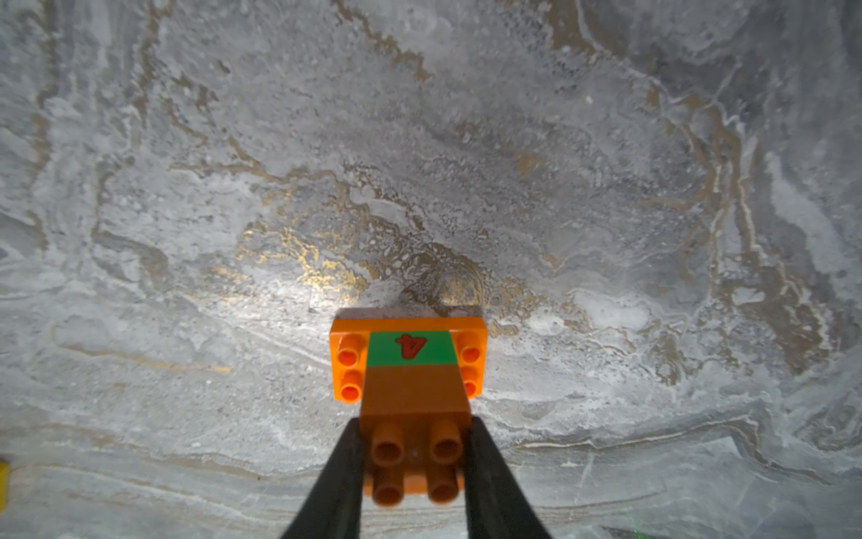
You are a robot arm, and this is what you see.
what's the side-to-side gap from the fingers to the green brick near (410, 347)
Answer:
My estimate is 0.4cm left.
what's the side-to-side gap from the fingers to the square orange brick near (412, 406)
Answer:
I'd say 0.2cm left.
The green brick near (410, 347): still ahead of the fingertips after they advance 0.9cm in the direction they face?
Answer:
Yes.
